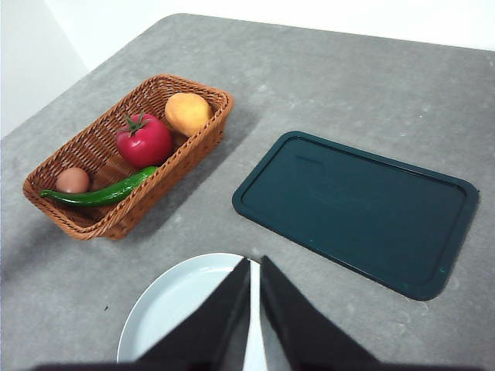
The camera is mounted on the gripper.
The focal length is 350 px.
- Would you say the tomato located at (145, 143) is less than 30cm from the gripper's fingertips?
- No.
- What is the current distance between the fingertips and the dark matt tray located at (387, 218)?
- ~32.1cm.
